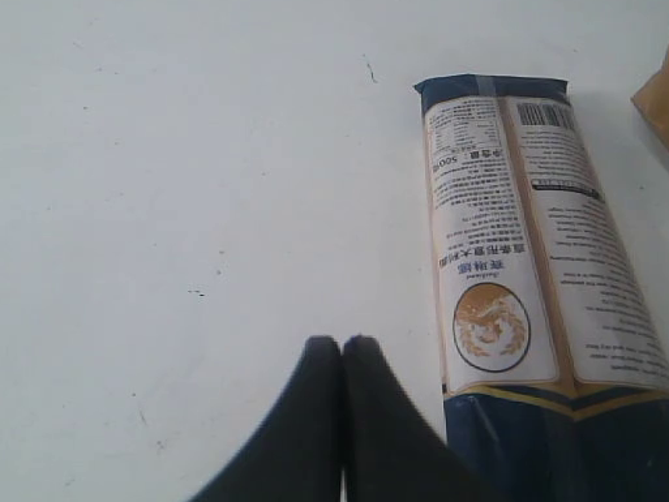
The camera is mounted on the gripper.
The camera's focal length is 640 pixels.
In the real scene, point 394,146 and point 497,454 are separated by 214 millimetres, point to point.
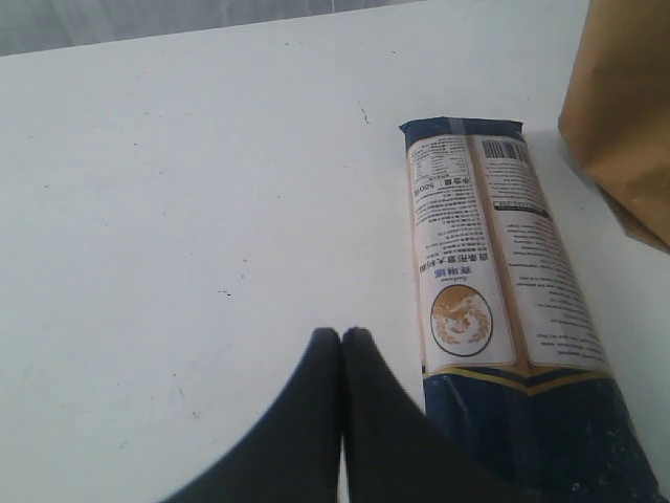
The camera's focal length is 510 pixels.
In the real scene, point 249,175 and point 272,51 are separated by 240 millimetres, point to point.
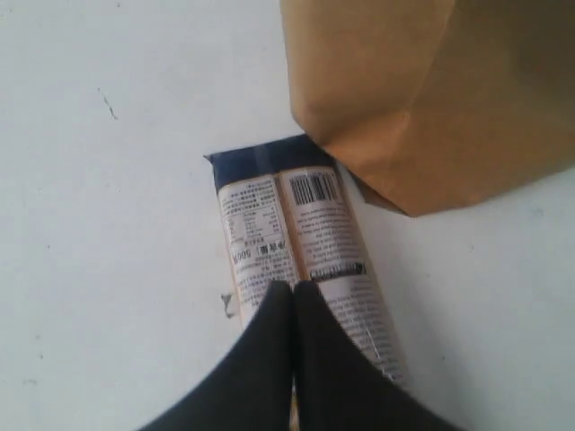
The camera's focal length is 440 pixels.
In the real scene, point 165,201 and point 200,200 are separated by 28 millimetres, point to point.
